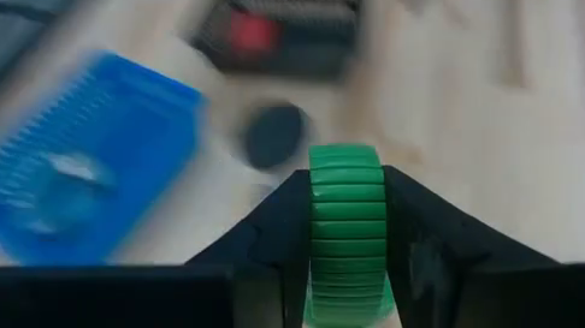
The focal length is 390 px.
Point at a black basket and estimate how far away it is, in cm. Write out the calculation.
Location: (282, 21)
Edge pixels: (204, 14), (360, 28)
Size in pixels = √((360 - 204)² + (28 - 14)²) = 157 px
Actual size ≈ 15.2 cm
Depth = focal length × actual size / size in pixels = 390 × 15.2 / 157 = 37.8 cm
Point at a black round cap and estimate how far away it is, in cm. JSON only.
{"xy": [275, 133], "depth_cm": 21.8}
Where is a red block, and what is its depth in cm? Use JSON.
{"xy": [249, 34], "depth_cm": 38.8}
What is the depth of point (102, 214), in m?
0.244
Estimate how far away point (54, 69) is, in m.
0.393
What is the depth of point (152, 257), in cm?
28.0
